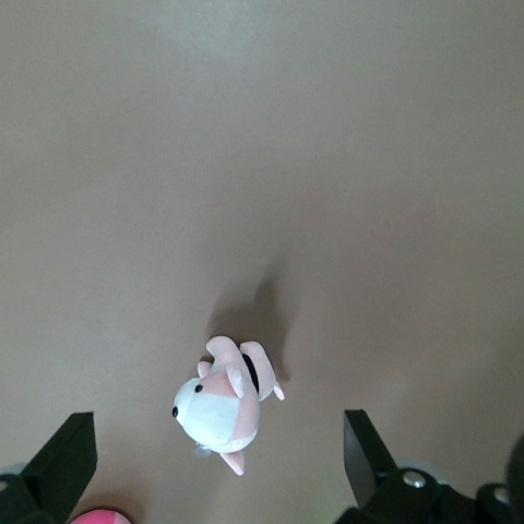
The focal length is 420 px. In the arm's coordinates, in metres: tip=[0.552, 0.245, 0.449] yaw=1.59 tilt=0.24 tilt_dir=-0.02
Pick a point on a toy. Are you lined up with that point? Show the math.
Toy: at (216, 404)
Spot straight below the gripper: (238, 193)
Gap right in the picture: about -0.030 m
Gap up in the picture: about -0.235 m
Picture right, in the arm's axes = (cos(yaw), sin(yaw)) = (cos(1.59), sin(1.59)) = (-0.019, 1.000)
Picture up, in the arm's axes = (-sin(yaw), cos(yaw)) = (-1.000, -0.019)
Move = gap right * picture right + gap up * picture up = -0.030 * (-0.019, 1.000) + (-0.235) * (-1.000, -0.019) = (0.236, -0.026) m
Goal = tip + move = (0.552, 0.245) + (0.236, -0.026) = (0.788, 0.219) m
Distance to move = sqrt(0.236^2 + (-0.026)^2) = 0.237 m
Lined up (within 0.02 m)? 0.237 >= 0.02, so no
